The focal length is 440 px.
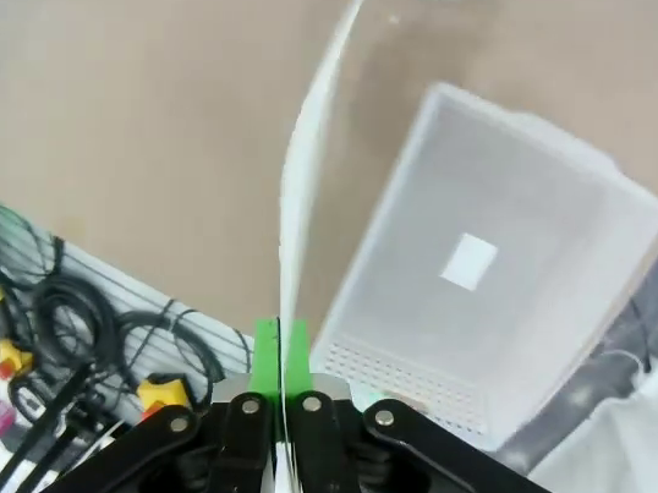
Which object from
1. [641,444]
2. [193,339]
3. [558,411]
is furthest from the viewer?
[558,411]

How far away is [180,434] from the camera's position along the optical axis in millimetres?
93

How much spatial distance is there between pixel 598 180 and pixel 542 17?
150mm

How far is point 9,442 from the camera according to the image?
0.881 m

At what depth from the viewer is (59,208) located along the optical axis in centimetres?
47.5

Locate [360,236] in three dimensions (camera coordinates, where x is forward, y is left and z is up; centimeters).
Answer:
(41.8, -2.9, 0.9)

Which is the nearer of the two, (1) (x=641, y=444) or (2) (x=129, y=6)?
(2) (x=129, y=6)

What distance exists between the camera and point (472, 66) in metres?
0.338

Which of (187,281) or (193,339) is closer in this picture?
(187,281)

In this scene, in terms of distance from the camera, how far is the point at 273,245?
0.438 metres

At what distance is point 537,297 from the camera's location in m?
0.403

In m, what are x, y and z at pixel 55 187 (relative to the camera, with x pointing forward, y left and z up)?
(0.463, 0.328, 0.071)

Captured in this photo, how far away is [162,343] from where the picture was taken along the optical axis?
70.3 cm

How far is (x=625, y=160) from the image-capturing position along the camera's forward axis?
1.111ft

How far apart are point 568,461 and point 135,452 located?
1819 mm

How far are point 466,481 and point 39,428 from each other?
689 millimetres

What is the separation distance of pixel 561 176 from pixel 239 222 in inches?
12.14

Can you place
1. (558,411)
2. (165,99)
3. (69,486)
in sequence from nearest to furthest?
(69,486), (165,99), (558,411)

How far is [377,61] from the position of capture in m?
0.352

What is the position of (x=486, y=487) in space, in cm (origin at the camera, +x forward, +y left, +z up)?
(7.7, -3.2, -4.9)

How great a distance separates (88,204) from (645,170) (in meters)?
0.587

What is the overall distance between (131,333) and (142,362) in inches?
2.43

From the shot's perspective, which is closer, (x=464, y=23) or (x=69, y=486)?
(x=69, y=486)
